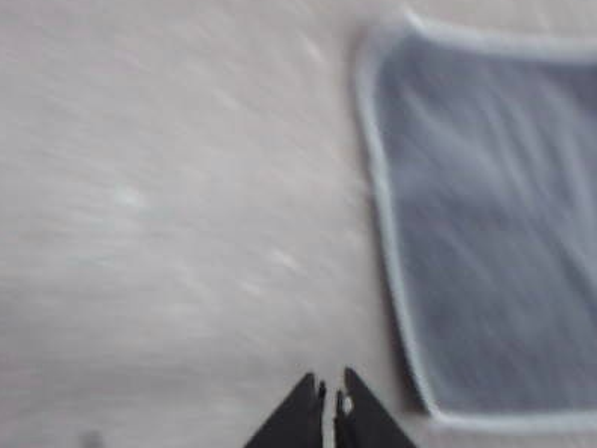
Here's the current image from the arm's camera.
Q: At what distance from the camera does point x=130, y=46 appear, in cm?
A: Approximately 35 cm.
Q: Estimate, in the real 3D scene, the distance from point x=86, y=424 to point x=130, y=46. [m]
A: I get 0.19 m.
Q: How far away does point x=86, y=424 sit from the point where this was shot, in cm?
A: That's 27 cm.
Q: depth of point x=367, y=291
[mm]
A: Its depth is about 339 mm.
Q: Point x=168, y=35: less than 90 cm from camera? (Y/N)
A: Y.
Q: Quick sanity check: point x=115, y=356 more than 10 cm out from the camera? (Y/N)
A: Y.
